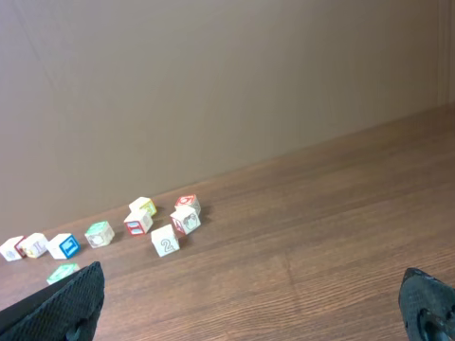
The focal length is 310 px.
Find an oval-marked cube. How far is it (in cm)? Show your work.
Pixel: (63, 246)
Edges: (51, 254), (75, 238)
Span in the image = √((75 − 51)² + (254 − 238)²) = 29 px
Physical span ≈ 4.5 cm
Depth = focal length × physical span / span in the image = 310 × 4.5 / 29 = 48.1 cm
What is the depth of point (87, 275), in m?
0.086
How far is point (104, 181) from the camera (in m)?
0.606
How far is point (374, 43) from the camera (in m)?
0.580
